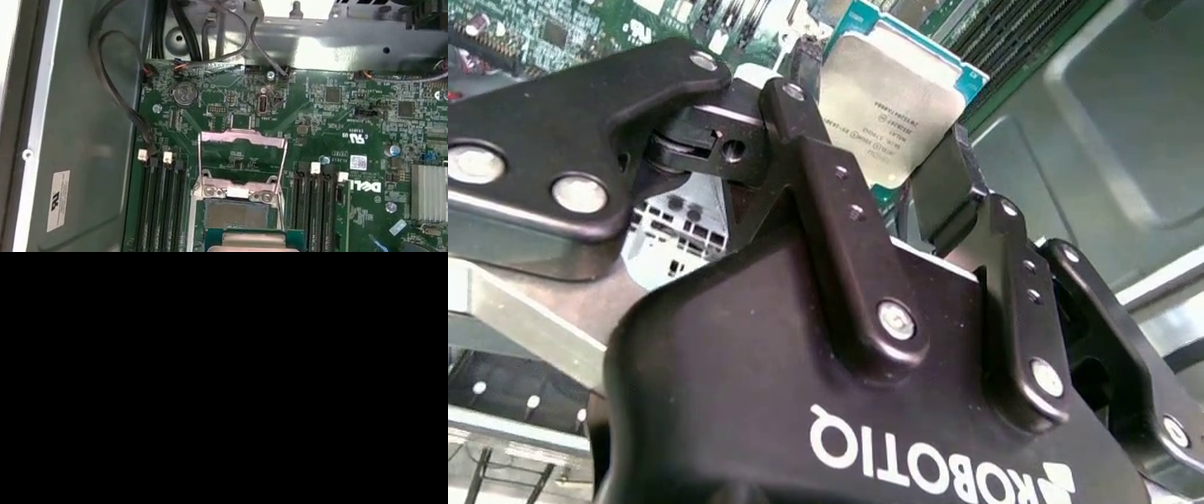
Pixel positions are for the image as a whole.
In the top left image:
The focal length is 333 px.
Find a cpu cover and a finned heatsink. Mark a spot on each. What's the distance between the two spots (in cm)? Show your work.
Cpu cover: pixel (242, 136), depth ≈ 22.6 cm
Finned heatsink: pixel (441, 193), depth ≈ 24.8 cm
Gap in the image plane ≈ 16.0 cm
Depth gap = 24.8 - 22.6 = 2.2 cm
Total distance = sqrt(gap in the image plane^2 + depth gap^2) = sqrt(16.0^2 + 2.2^2) = 16.2 cm
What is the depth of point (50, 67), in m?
0.14
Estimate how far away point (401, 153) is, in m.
0.26
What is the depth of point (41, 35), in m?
0.14
